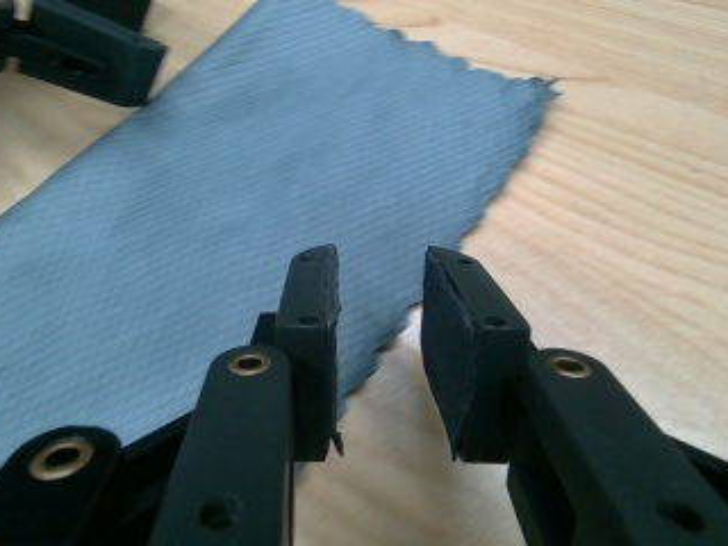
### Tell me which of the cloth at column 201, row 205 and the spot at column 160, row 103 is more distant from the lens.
the spot at column 160, row 103

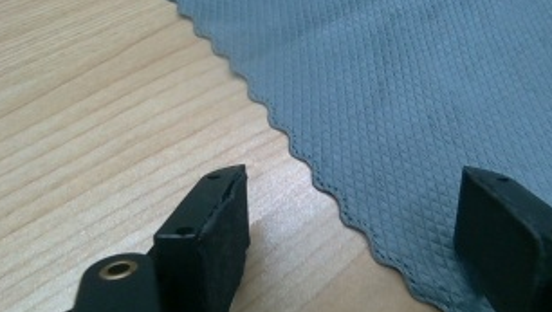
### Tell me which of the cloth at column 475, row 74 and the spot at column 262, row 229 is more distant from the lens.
the cloth at column 475, row 74

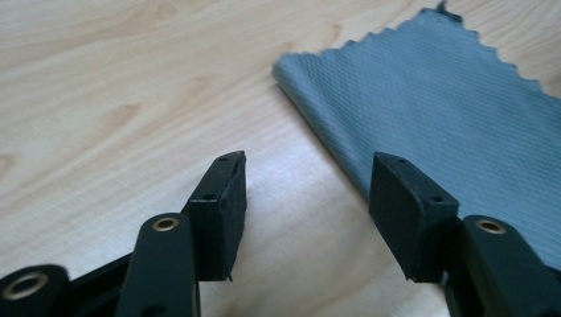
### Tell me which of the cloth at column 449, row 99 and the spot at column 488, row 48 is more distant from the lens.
the spot at column 488, row 48

